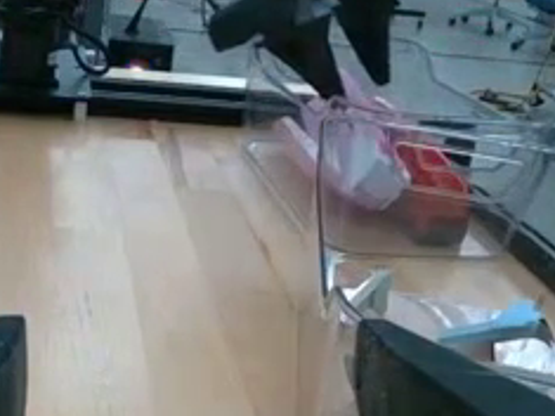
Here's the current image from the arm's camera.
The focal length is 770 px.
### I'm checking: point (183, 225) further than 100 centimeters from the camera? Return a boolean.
False

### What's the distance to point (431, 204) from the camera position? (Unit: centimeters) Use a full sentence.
The camera is separated from point (431, 204) by 54.8 centimeters.

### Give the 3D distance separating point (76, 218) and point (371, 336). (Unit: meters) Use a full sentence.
The segment joining point (76, 218) and point (371, 336) has a length of 0.438 meters.

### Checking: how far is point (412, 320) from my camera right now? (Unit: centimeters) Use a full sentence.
From the lens, point (412, 320) is about 47.2 centimeters away.

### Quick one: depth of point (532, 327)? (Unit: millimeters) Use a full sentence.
The estimated depth of point (532, 327) from the camera is 410 millimeters.

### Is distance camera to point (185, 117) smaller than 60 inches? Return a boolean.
True

